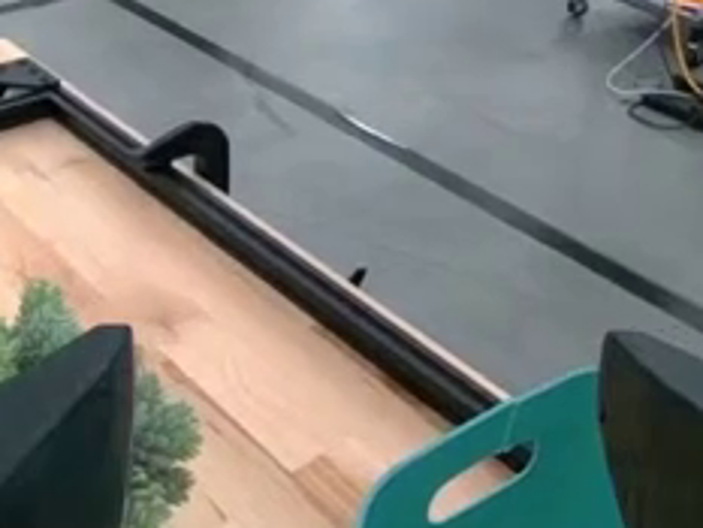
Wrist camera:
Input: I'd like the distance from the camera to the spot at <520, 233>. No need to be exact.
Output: 237cm
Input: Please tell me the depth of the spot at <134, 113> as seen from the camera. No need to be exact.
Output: 270cm
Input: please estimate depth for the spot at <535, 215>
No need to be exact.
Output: 244cm
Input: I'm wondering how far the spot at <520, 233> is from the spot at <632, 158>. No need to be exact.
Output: 55cm
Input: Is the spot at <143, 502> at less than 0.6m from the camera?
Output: yes
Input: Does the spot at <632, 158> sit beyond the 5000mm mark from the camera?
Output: no
